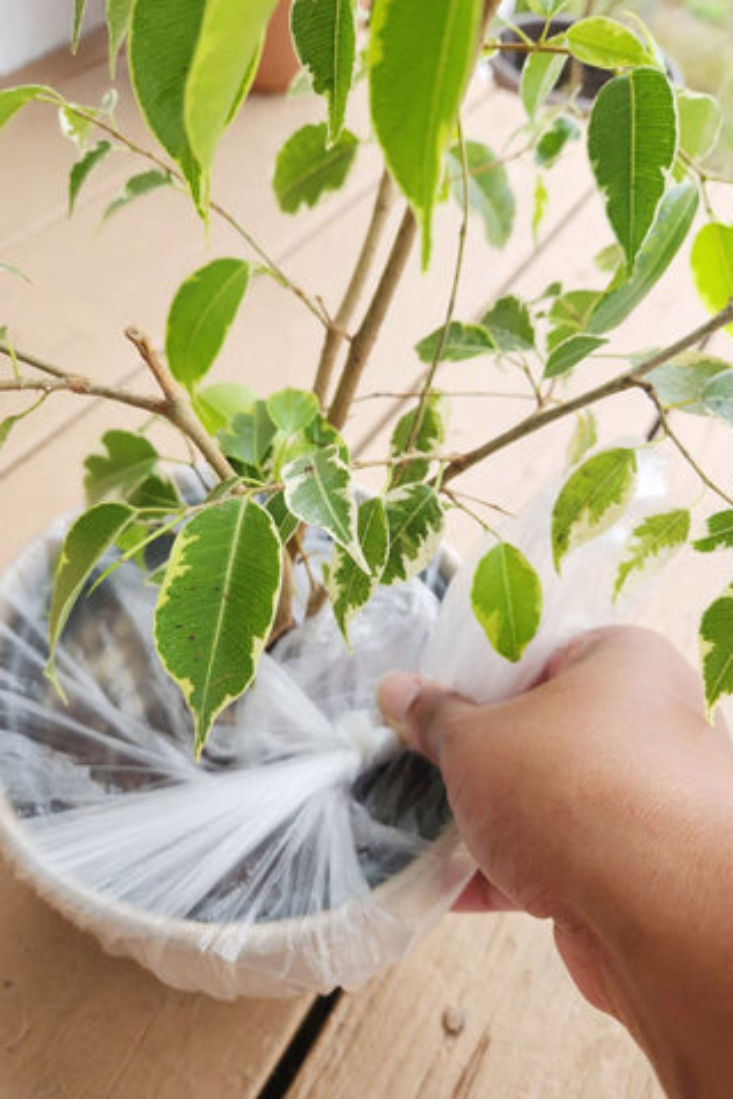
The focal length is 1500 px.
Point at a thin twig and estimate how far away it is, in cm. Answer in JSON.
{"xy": [450, 305], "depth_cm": 43.0}
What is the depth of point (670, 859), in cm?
43.3
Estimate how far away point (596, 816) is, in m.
0.452
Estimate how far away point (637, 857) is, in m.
0.437
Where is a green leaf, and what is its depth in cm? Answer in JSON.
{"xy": [218, 605], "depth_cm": 39.6}
